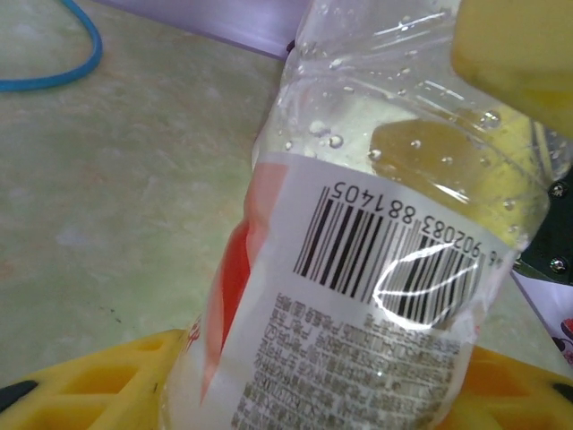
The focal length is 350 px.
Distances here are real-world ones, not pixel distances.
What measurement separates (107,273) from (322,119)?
0.234 metres

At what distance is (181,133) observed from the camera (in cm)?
35.8

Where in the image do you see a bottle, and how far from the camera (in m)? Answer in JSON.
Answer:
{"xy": [363, 296], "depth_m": 0.051}

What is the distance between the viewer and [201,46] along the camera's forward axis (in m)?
0.466

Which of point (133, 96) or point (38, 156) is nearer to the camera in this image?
point (38, 156)

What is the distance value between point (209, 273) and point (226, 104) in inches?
9.05

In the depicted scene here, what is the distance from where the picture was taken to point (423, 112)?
60mm

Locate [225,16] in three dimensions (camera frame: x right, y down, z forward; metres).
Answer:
(-0.086, -0.278, 0.490)

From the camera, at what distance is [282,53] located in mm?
580

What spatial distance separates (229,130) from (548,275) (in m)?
0.342

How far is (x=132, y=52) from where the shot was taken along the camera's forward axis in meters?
0.386

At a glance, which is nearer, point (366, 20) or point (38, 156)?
point (366, 20)

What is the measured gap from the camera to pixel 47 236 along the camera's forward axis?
0.778 feet

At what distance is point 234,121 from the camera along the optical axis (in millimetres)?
416

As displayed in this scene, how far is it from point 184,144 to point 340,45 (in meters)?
0.310

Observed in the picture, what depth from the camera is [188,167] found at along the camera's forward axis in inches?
13.35

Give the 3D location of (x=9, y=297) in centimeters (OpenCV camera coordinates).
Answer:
(-16.5, 4.9, 20.7)

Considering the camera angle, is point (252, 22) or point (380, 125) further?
point (252, 22)
